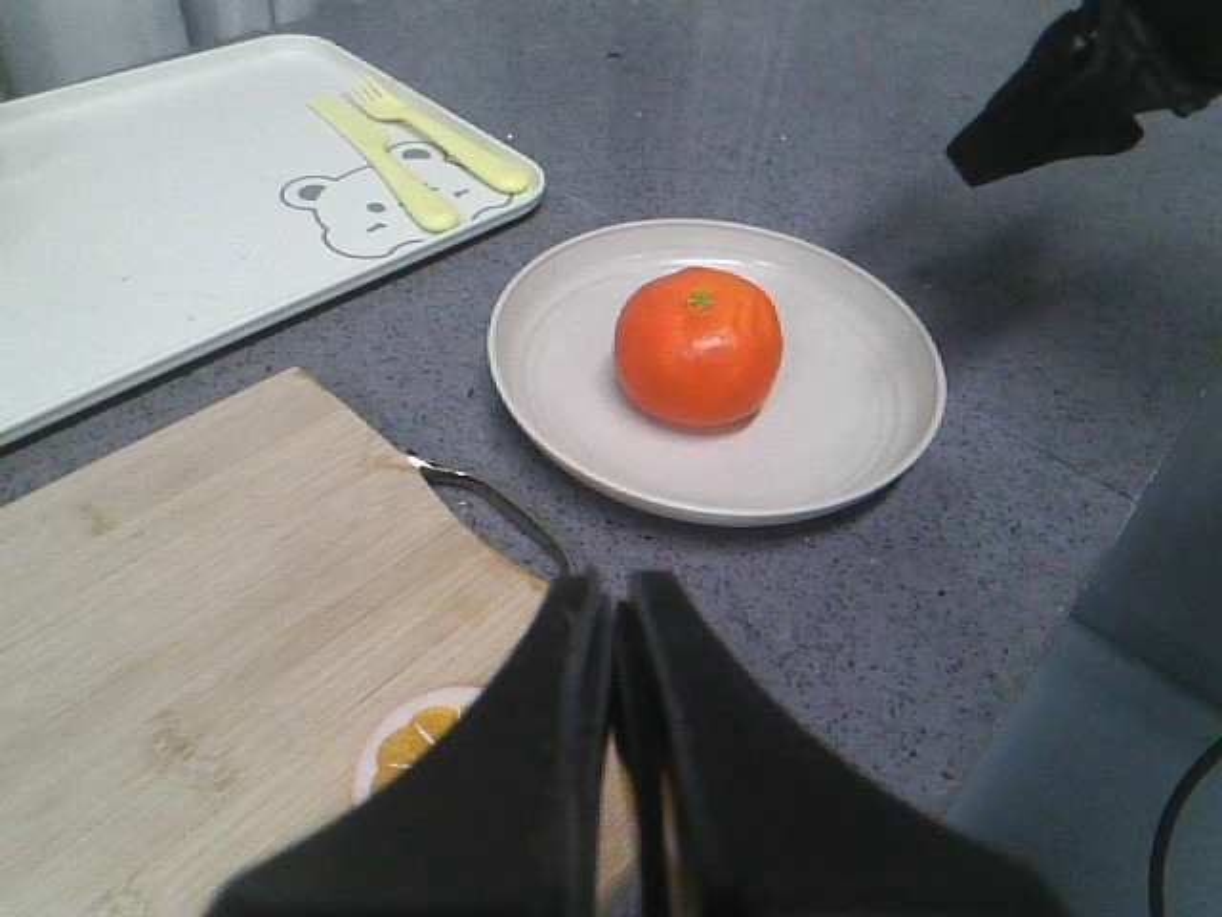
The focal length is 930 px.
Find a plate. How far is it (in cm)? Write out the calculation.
Pixel: (850, 411)
Edges: (489, 327), (940, 418)
Apparent span = sqrt((940 - 489)^2 + (418 - 327)^2) = 460 px
Physical span ≈ 19.3 cm
Distance from the camera = focal length * physical span / apparent span = 930 * 19.3 / 460 = 39.0 cm
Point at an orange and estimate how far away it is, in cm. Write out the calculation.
Pixel: (697, 333)
Edges: (615, 347), (781, 347)
Apparent span = 781 - 615 = 166 px
Physical span ≈ 6.9 cm
Distance from the camera = focal length * physical span / apparent span = 930 * 6.9 / 166 = 38.7 cm
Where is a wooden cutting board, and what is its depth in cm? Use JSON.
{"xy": [235, 591], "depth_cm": 31.4}
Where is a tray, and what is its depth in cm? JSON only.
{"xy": [184, 209], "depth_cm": 49.7}
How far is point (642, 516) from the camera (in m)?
0.373
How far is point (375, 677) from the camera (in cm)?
29.6
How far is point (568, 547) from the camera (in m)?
0.359
